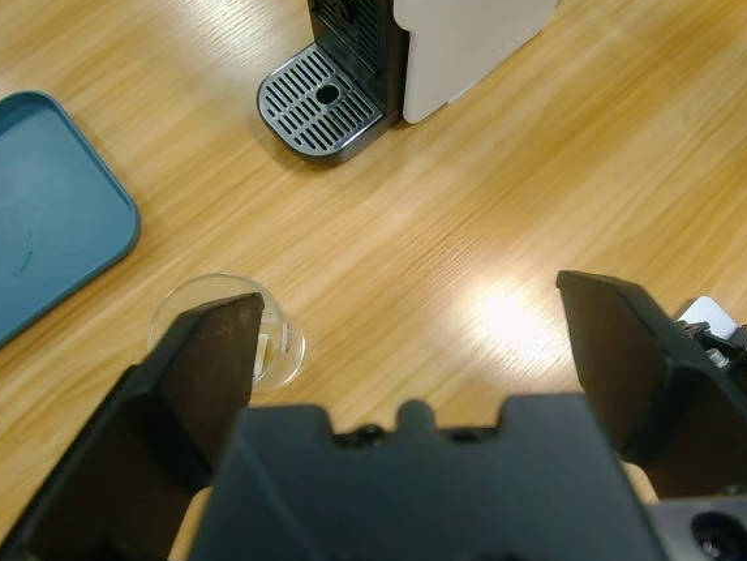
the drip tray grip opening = 8.5 cm
